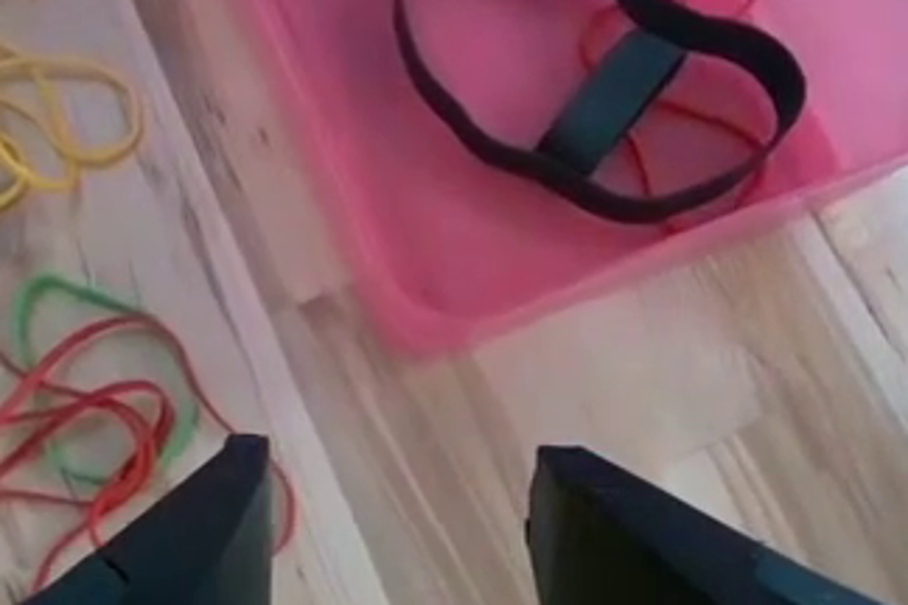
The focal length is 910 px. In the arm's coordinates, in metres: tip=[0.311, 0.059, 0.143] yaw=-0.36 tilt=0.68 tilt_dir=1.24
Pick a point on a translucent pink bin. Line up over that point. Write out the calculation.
Translucent pink bin: pixel (472, 253)
Going straight down, the gripper lands at: (376, 549)
Offset right in the image ≈ 0.030 m
Offset up in the image ≈ 0.089 m
Image right, in the arm's axes = (cos(yaw), sin(yaw)) = (cos(-0.36), sin(-0.36)) = (0.936, -0.352)
Image up, in the arm's axes = (-sin(yaw), cos(yaw)) = (0.352, 0.936)
Move = offset right * image right + offset up * image up = 0.030 * (0.936, -0.352) + 0.089 * (0.352, 0.936) = (0.059, 0.073) m
New position = tip + move = (0.311, 0.059) + (0.059, 0.073) = (0.370, 0.132) m
Distance to move = sqrt(0.059^2 + 0.073^2) = 0.094 m
Lined up before the move (within 0.02 m)? 0.094 >= 0.02, so no
